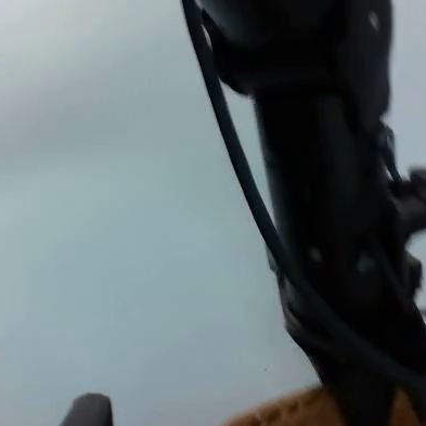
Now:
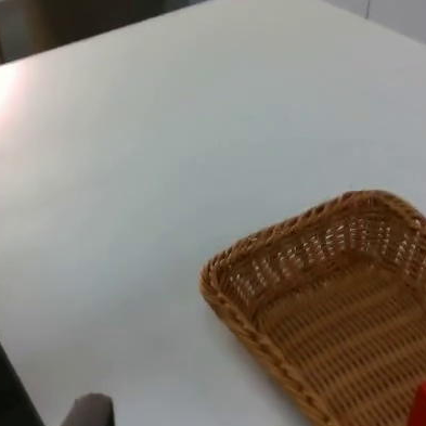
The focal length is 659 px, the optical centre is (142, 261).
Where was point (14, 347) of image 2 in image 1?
out of view
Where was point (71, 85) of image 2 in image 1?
[70, 20]
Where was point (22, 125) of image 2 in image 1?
out of view
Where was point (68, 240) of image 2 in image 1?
[25, 322]
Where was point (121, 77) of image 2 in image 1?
[141, 20]
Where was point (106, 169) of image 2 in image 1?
[95, 196]
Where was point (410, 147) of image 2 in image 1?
out of view
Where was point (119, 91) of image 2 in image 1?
[134, 47]
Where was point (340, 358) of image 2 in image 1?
out of view
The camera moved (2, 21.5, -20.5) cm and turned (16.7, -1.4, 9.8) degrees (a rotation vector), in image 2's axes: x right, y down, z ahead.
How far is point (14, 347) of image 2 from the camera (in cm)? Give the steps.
Same point in image 1: out of view, so can't triangulate
Estimated depth ~ 55.3 cm
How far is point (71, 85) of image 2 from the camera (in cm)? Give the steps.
Same point in image 1: (70, 20)
Lens distortion: small
With the camera's turn undone = (70, 20) rotated by (-16.7, 1.4, -9.8) degrees = (68, 235)
Parallax in y = 235 - 85 = 150 px
Pixels from centre = 235 - 261 = -26 px
Depth = (focal length * move down - pixels from centre * move ahead) / parallax = (659 * 21.5 - (-26) * (-20.5)) / 150 = (14168.5 - 533) / 150 = 13635.5 / 150 = 90.9 cm
